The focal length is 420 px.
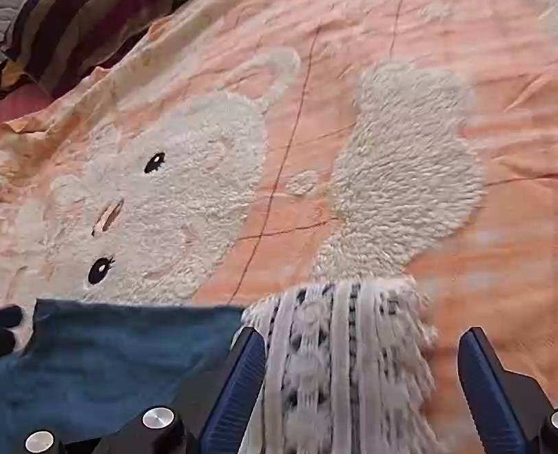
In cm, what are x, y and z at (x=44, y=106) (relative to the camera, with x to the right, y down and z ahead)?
(-46.9, -23.2, 71.4)

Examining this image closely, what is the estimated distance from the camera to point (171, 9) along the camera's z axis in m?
0.786

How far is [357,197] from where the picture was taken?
0.206 meters

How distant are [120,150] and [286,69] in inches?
8.96

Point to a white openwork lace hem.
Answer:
(328, 415)

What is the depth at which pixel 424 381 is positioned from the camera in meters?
0.124

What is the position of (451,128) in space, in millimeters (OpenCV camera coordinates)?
(86, -51, 198)

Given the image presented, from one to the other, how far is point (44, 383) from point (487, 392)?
265 mm

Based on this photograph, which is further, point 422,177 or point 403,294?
point 422,177

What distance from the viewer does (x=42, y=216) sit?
513 mm

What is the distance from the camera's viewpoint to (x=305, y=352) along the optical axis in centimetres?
13.5

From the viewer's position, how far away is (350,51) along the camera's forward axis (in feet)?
1.008

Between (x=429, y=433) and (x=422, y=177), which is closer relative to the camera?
(x=429, y=433)

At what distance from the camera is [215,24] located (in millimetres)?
541

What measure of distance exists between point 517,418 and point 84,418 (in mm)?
216

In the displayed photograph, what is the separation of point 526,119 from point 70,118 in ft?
2.239

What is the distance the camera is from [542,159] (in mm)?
155

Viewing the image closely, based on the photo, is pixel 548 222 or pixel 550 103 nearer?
pixel 548 222
